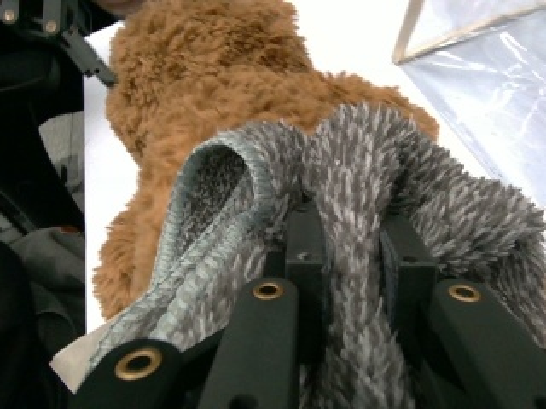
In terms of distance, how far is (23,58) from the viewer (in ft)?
1.469

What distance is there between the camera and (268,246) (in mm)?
96

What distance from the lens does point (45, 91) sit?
43.4 cm

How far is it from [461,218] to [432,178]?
0.023 m

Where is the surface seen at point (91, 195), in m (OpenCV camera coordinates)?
(-0.155, -0.008, 0.333)

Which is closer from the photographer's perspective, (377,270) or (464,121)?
(377,270)

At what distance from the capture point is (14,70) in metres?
0.434

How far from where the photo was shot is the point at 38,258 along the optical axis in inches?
15.87

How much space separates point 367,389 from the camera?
0.064m

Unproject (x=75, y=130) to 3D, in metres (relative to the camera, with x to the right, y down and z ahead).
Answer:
(-0.848, -0.322, 1.685)

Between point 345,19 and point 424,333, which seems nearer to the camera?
point 424,333

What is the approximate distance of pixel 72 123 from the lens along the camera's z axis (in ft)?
5.643

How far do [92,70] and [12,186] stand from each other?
0.364 m

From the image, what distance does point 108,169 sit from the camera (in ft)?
1.141

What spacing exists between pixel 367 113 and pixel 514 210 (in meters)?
0.052

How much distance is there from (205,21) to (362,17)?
237 mm

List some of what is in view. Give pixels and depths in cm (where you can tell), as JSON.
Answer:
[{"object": "cloth", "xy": [355, 162], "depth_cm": 10.0}, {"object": "bear", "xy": [203, 70]}]
